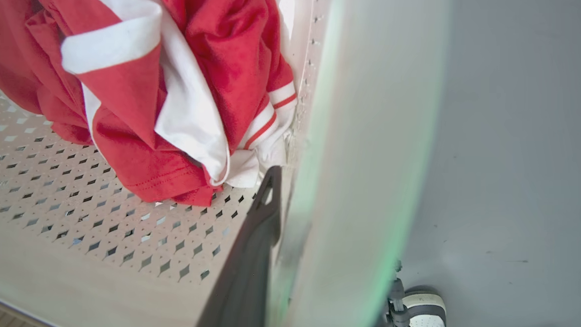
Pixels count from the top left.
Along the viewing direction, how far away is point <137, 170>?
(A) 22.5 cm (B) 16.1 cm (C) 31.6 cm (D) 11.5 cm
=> (B) 16.1 cm
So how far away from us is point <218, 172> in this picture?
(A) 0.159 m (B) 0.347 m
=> (A) 0.159 m
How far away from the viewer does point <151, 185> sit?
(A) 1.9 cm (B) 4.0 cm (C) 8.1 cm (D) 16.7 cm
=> (D) 16.7 cm
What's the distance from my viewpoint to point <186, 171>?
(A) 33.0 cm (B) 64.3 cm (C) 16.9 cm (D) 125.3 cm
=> (C) 16.9 cm
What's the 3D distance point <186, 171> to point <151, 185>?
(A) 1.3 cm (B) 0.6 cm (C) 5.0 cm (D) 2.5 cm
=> (D) 2.5 cm
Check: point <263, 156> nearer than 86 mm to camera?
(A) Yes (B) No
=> (B) No
